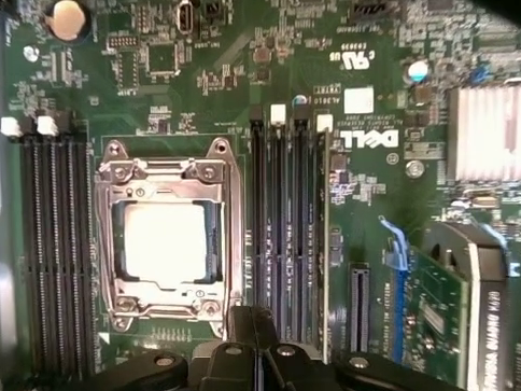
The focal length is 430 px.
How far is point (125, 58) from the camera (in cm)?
21.6
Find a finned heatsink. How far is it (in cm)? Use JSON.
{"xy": [505, 128], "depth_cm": 18.4}
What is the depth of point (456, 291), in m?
0.138
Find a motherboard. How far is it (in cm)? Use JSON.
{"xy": [299, 131], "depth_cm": 19.7}
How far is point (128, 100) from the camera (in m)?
0.218
